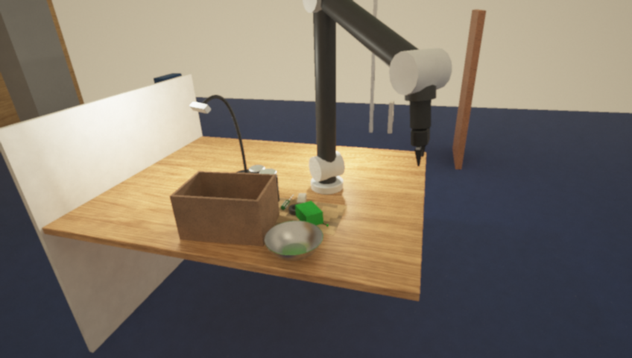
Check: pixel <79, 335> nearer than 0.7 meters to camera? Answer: No.
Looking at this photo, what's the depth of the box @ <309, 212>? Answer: 1.26 meters.
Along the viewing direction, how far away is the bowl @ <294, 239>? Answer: 1.19 meters.
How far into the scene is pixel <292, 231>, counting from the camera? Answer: 1.20 meters.
